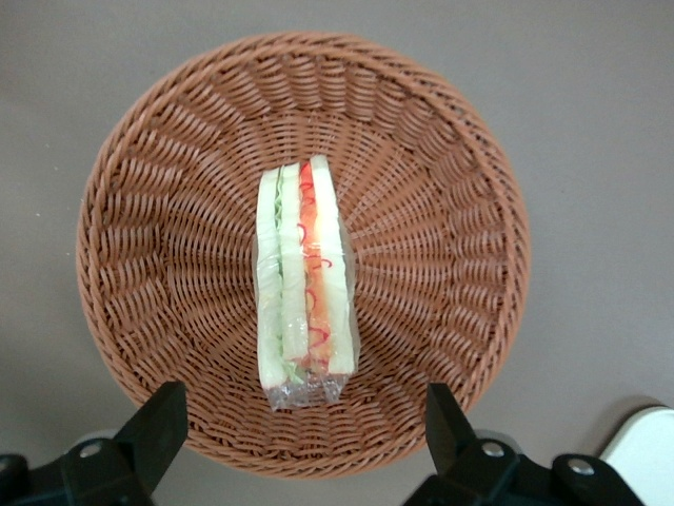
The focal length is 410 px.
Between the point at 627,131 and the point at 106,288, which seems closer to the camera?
the point at 106,288

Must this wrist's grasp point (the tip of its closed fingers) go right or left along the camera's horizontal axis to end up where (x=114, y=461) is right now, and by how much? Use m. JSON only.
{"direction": "left", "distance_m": 0.044}

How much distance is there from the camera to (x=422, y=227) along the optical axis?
30.1 cm

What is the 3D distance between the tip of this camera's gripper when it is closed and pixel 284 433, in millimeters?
159

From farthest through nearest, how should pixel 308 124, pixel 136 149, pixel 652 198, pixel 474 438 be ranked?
1. pixel 652 198
2. pixel 308 124
3. pixel 136 149
4. pixel 474 438

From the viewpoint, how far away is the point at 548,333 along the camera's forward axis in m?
0.330

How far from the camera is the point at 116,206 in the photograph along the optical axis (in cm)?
26.7

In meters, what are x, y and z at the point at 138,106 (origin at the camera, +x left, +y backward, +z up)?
(0.124, -0.249, 0.093)

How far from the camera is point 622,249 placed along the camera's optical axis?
32.1 centimetres

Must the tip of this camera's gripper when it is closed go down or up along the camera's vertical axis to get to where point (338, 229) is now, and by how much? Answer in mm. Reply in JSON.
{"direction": "up", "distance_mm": 67}

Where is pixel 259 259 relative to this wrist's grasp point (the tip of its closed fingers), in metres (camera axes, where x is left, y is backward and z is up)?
(0.028, -0.043, 0.052)

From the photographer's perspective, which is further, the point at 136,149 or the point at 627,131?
the point at 627,131

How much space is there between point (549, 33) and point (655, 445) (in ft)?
1.123

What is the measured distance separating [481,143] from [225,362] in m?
0.241

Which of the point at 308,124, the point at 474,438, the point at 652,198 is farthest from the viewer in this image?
the point at 652,198

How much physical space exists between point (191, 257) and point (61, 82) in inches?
6.30

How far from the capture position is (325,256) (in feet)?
0.670

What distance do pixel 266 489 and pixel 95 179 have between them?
278 millimetres

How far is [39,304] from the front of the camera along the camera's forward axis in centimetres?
32.2

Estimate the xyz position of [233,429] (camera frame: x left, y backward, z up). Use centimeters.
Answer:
(7.8, -29.6, -12.4)

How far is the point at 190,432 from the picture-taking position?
0.916 feet

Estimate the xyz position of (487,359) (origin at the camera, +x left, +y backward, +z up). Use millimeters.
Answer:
(-96, -267, -66)

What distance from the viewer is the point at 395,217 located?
29.9 cm

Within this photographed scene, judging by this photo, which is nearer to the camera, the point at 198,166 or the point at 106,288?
the point at 106,288

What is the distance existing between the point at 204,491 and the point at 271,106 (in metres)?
0.317

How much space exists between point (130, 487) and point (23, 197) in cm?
31.6

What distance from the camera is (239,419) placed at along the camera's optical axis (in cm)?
30.1
